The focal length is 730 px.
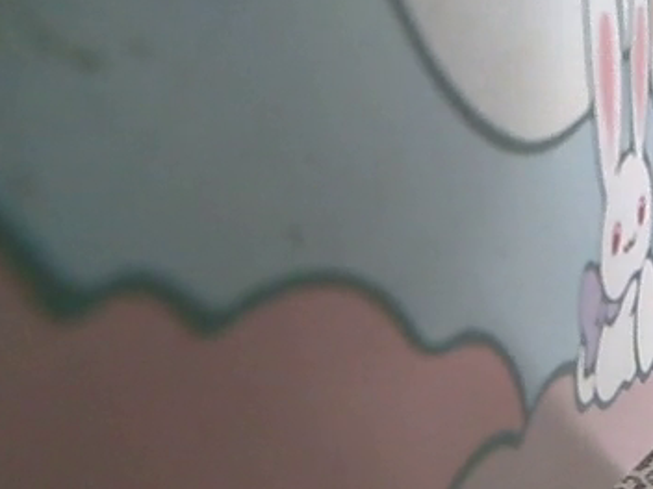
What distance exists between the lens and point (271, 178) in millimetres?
43

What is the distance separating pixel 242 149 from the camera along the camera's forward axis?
0.04 meters

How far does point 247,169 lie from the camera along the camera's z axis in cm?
4.3

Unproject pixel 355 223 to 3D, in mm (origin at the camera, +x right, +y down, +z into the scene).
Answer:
(2, -1, 47)

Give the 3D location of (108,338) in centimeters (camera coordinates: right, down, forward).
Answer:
(-1.1, 0.5, 4.0)

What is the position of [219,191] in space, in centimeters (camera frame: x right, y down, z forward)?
(-0.6, -0.3, 4.2)

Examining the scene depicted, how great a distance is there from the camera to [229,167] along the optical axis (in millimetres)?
42

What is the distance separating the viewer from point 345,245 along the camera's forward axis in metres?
0.05

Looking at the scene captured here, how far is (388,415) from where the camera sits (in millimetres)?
51

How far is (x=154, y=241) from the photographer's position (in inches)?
1.59

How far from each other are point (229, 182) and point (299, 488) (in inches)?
0.79

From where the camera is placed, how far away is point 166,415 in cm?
4.2

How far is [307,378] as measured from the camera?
47 millimetres
